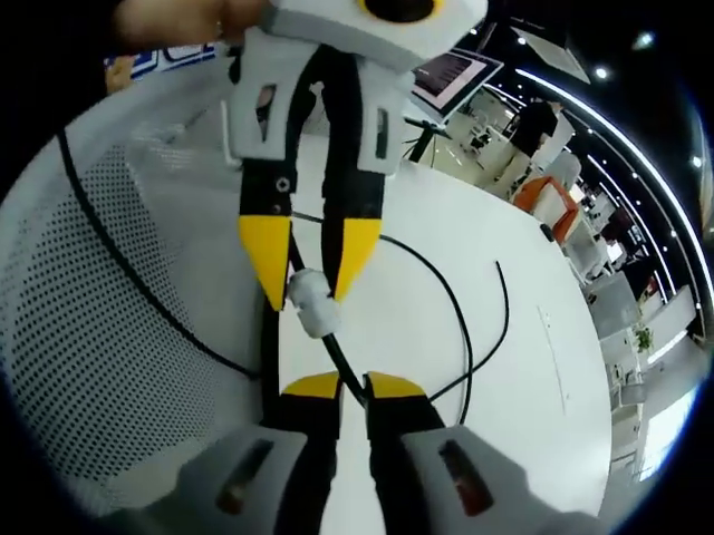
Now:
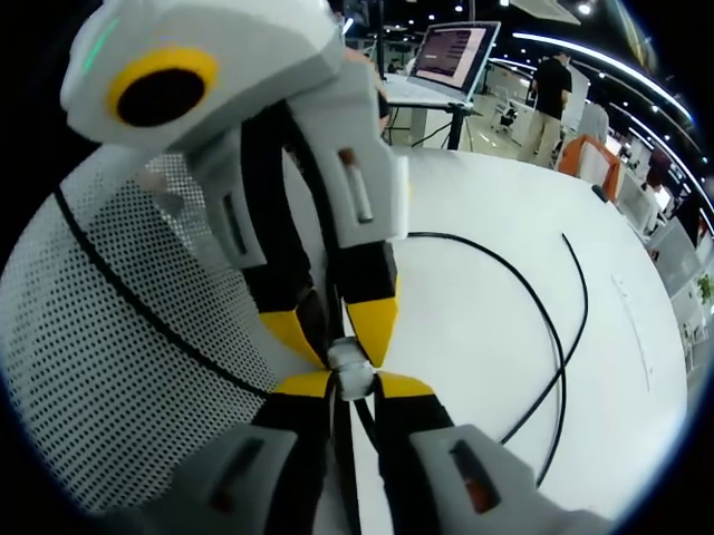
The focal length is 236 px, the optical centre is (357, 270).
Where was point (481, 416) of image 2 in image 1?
hidden
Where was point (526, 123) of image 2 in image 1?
[495, 150]
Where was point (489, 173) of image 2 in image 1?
[441, 190]
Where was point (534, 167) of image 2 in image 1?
[489, 195]
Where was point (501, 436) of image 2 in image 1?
hidden
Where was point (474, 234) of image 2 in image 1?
[412, 243]
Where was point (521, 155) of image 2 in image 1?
[480, 178]
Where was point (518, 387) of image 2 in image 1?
[429, 381]
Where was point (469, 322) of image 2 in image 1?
[391, 318]
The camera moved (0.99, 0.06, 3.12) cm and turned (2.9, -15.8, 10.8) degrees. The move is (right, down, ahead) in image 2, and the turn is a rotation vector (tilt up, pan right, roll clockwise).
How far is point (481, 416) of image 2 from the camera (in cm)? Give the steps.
Match in image 1: hidden, so can't triangulate
Estimated depth ~ 16.9 cm
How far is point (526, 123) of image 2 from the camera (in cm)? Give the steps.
Match in image 1: (495, 150)
Lens distortion: too large to triangulate
Estimated depth ~ 228.0 cm
